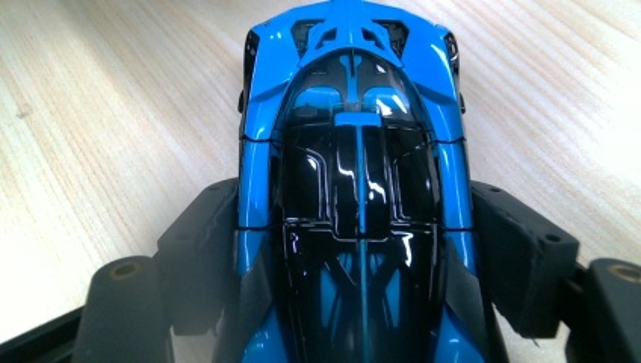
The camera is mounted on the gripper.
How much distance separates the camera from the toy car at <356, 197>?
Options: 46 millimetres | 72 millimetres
72 millimetres
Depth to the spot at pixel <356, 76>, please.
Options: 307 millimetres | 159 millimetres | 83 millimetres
83 millimetres
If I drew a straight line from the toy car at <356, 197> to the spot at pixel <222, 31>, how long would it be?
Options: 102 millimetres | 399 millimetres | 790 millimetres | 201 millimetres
102 millimetres
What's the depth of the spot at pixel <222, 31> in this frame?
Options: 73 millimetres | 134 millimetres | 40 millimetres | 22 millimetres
134 millimetres
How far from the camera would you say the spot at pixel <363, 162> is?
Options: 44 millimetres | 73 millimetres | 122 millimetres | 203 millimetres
73 millimetres
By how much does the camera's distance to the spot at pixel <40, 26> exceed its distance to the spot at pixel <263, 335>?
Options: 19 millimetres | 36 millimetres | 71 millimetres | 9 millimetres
71 millimetres
